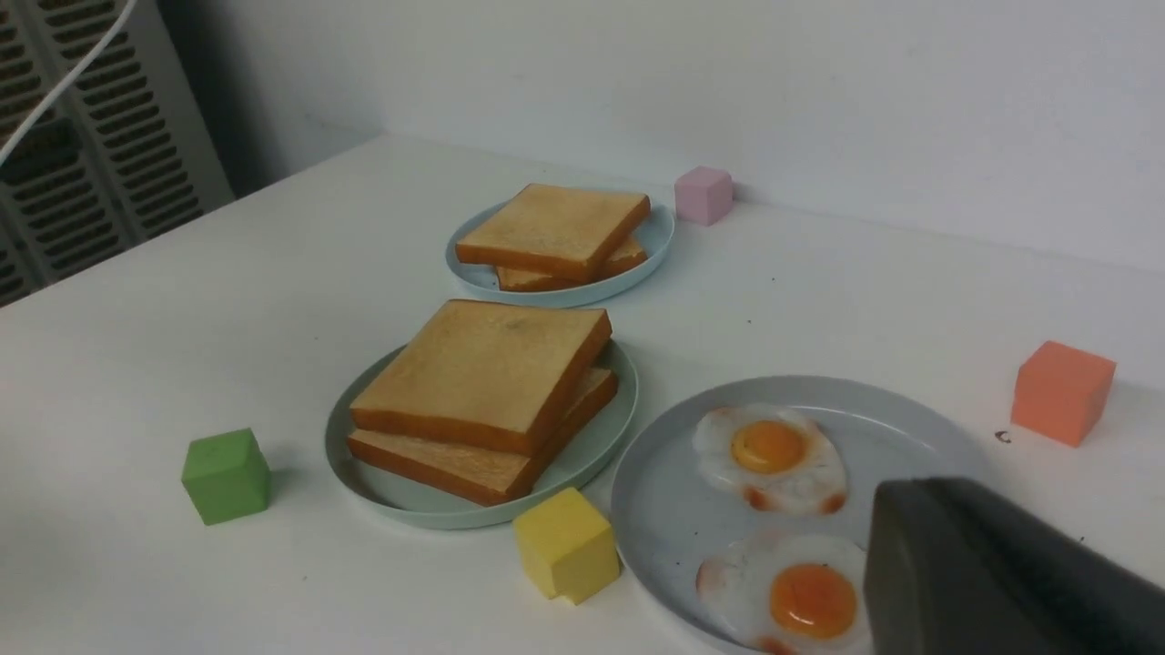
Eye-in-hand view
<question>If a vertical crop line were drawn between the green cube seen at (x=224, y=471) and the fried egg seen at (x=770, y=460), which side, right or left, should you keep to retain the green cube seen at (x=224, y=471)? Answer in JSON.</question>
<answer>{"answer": "left"}</answer>
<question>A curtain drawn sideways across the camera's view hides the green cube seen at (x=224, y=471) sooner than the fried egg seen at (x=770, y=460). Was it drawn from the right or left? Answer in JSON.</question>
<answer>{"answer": "left"}</answer>
